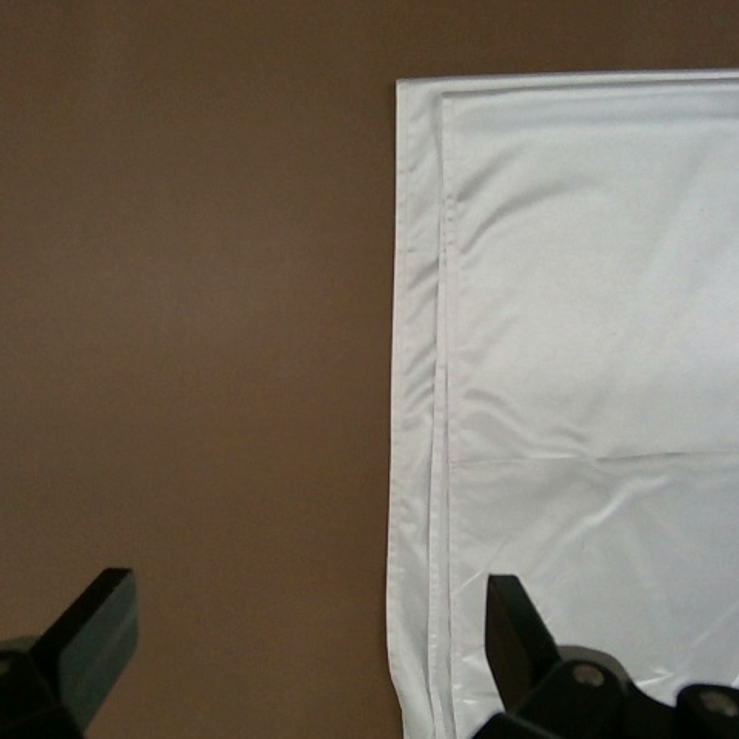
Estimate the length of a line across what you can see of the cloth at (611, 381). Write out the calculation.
True size ≈ 56.8 cm
Edges: (611, 74), (611, 653)
Size in the image = 653 - 74 = 579 px
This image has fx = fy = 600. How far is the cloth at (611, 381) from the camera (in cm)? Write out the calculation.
Distance = focal length * true size / size in the image = 600 * 56.8 / 579 = 58.9 cm
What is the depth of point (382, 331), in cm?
59.4
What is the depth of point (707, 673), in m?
0.60
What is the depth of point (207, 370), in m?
0.61
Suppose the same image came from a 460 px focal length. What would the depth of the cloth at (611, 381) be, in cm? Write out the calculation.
Distance = focal length * true size / size in the image = 460 * 56.8 / 579 = 45.1 cm
